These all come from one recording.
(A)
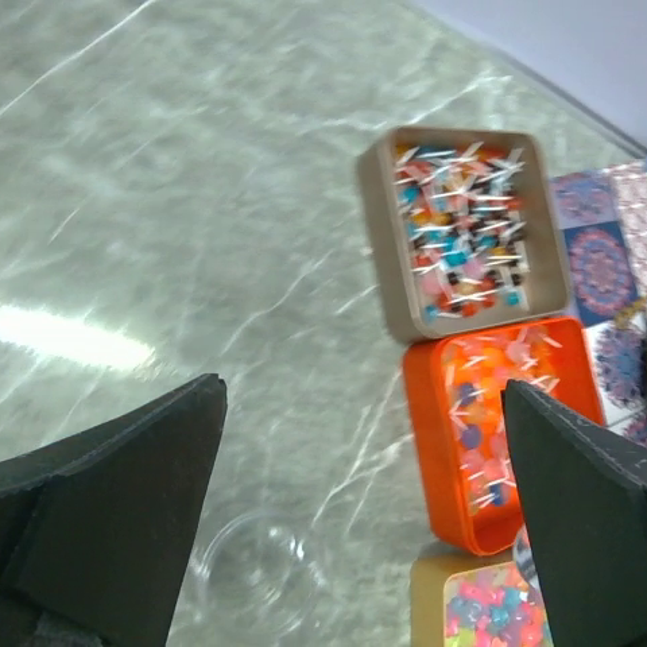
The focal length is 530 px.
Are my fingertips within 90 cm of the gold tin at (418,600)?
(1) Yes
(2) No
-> (1) Yes
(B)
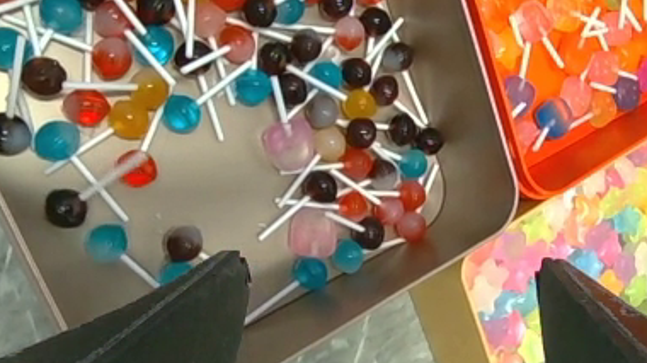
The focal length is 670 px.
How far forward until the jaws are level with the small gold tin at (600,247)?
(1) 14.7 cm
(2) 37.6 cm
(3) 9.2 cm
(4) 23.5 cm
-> (1) 14.7 cm
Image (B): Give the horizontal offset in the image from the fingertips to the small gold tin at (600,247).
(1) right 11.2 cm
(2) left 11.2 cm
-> (1) right 11.2 cm
